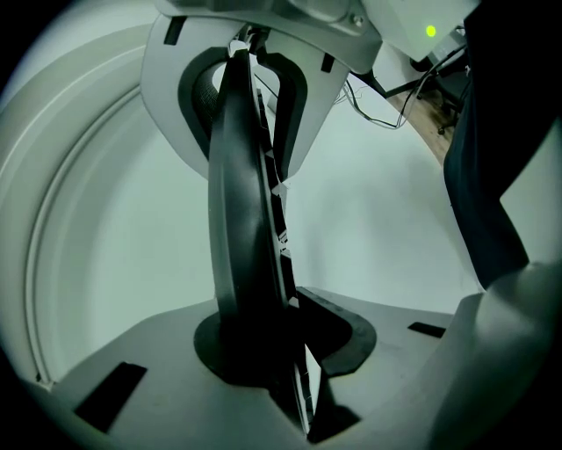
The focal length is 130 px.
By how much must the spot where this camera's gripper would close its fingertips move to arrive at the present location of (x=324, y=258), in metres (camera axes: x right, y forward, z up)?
(0.129, 0.285, -0.052)

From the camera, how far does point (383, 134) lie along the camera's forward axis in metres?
0.365

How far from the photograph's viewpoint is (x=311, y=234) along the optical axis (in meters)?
0.458

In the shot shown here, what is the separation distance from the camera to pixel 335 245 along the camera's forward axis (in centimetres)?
38.4

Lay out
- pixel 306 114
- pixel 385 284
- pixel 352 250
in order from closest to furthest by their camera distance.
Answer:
pixel 306 114
pixel 385 284
pixel 352 250

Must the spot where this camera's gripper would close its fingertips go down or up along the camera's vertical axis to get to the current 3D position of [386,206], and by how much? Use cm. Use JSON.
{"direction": "up", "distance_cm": 10.4}

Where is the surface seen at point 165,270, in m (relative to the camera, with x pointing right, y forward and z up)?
(-0.446, 0.406, -0.176)

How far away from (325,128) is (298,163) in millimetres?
698

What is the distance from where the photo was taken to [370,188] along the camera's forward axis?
1.188ft

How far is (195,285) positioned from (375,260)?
645 mm

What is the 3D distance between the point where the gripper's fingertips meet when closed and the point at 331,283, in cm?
30.3

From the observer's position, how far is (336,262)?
0.365 metres

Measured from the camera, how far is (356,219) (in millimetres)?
365

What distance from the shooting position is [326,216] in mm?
441

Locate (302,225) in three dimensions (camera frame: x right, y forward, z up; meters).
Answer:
(0.084, 0.498, -0.001)

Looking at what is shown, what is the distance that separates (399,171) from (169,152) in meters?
0.906

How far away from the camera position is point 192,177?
0.531 m

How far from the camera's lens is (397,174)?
1.005 ft

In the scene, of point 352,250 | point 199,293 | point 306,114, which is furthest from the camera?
point 199,293

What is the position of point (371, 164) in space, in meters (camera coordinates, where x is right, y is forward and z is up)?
(0.308, 0.378, 0.205)

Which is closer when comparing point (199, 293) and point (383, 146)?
point (383, 146)

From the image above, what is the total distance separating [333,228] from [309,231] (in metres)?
0.088

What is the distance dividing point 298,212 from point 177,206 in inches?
19.93

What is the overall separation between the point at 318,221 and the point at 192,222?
51.0 cm

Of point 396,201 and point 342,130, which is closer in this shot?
point 396,201

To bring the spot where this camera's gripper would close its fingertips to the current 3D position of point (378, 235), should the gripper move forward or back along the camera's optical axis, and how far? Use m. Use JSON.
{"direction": "forward", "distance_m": 0.199}
